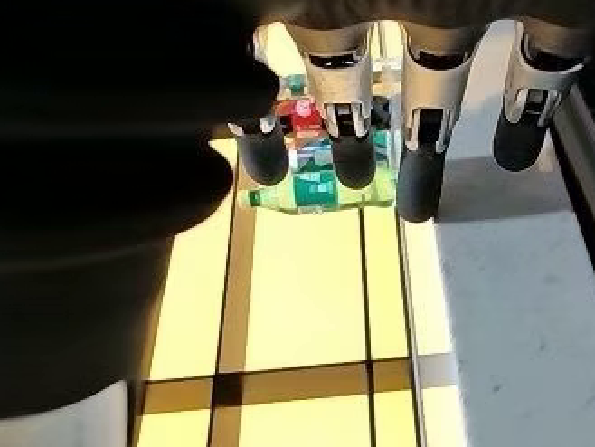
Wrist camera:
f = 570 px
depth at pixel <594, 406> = 10.2 centimeters
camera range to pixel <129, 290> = 6.9 centimeters
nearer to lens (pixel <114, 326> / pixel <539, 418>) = Pixel <114, 326>
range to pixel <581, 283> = 12.3 centimeters
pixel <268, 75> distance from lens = 7.0 centimeters
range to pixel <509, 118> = 13.1 centimeters
